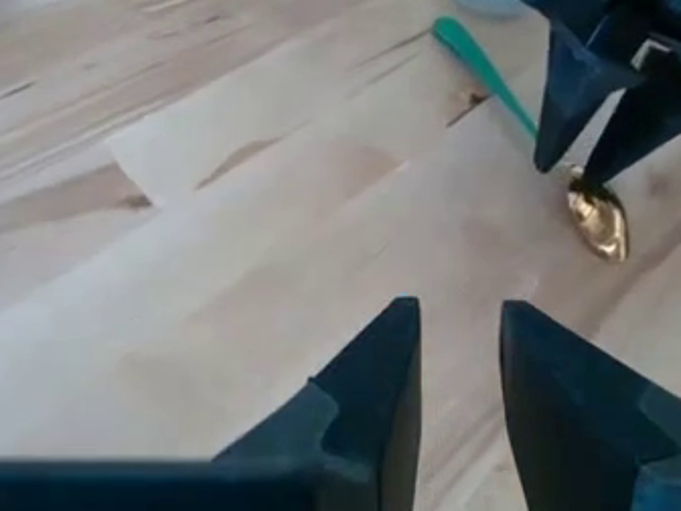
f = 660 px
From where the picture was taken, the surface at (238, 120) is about 32.0cm away.
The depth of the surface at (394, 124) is 34.1cm.
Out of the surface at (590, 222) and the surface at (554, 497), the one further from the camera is the surface at (590, 222).
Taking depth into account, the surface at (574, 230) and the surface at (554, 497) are 28.3cm apart.
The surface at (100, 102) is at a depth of 30.7cm.
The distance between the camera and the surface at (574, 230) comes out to 34.2cm.
